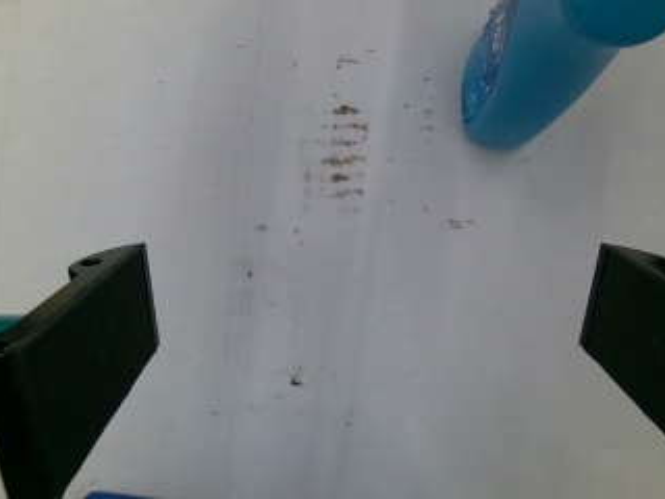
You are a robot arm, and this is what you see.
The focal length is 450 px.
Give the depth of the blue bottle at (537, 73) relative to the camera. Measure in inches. around 7.7 in
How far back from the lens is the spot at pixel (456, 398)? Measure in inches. around 11.2 in
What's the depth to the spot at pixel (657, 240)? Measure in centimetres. around 28.2 cm
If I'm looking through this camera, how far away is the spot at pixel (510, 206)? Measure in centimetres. around 28.8 cm
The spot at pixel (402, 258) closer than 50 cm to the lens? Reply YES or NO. YES
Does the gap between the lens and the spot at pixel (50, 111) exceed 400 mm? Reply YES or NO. NO
